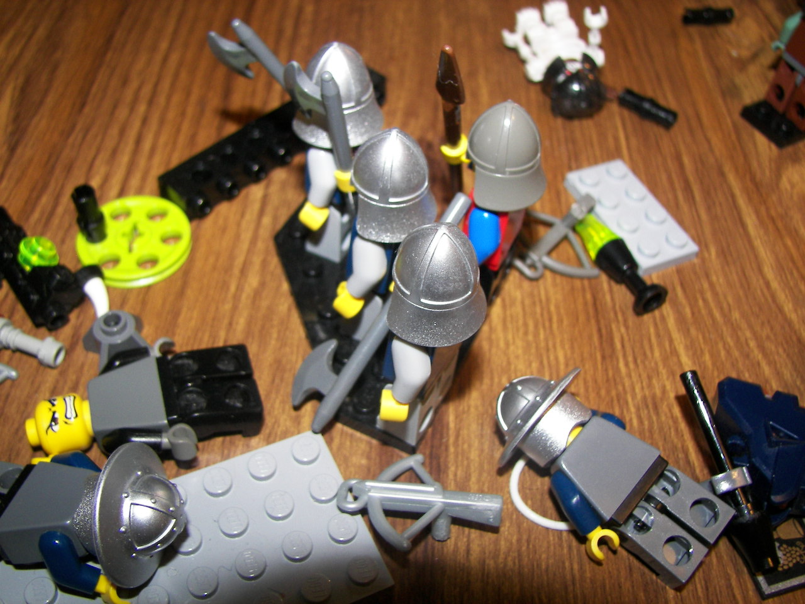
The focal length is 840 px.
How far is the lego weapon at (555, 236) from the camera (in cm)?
18.8
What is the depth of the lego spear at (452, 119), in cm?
16.2
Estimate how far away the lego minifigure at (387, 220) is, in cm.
15.5
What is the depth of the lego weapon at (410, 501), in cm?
14.5
